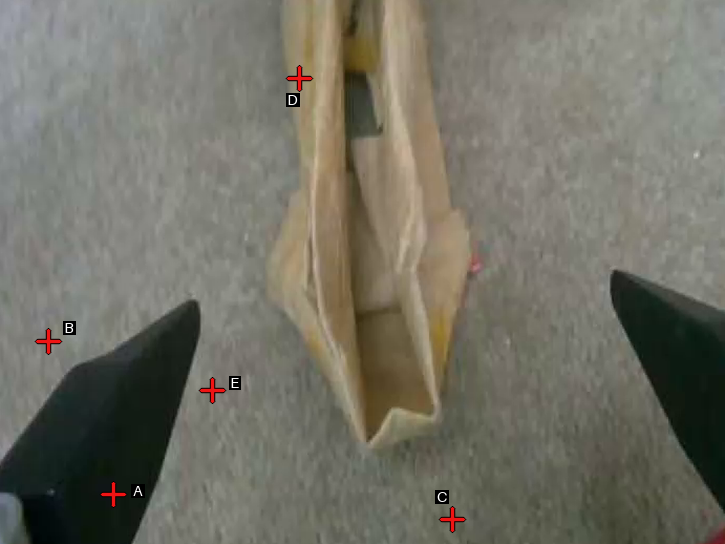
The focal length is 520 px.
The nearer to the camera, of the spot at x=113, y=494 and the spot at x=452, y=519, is the spot at x=113, y=494.
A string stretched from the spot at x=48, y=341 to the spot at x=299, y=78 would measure 129 millimetres.
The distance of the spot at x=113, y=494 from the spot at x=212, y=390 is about 112 millimetres.
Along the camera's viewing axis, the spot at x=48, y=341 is 208 millimetres out.
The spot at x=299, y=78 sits 209 millimetres from the camera.
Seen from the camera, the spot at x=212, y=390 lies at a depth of 200 millimetres.
